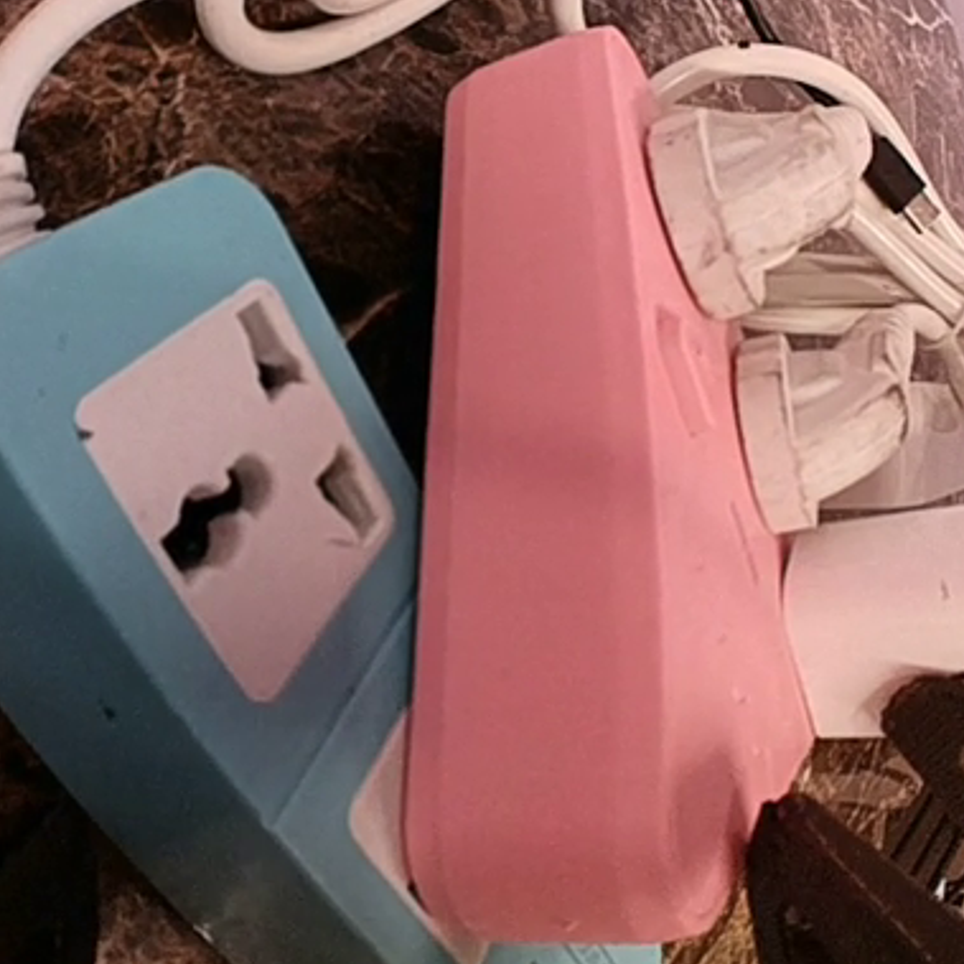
If you removed whichever of the white plug @ (751, 186) or the teal adapter @ (123, 461) is further left in the image, which would remain?

the white plug

In a depth map from this camera where larger values mean farther, would the white plug @ (751, 186) have a larger value than the teal adapter @ (123, 461)?

yes

If a plate must go to the left of both the teal adapter @ (123, 461) and the white plug @ (751, 186) in the image, which one must it go beside, the white plug @ (751, 186) or the teal adapter @ (123, 461)?

the teal adapter

Using the usual image convention with the origin at the top-left corner, which has a greater row index: the teal adapter @ (123, 461) or the white plug @ (751, 186)?

the teal adapter

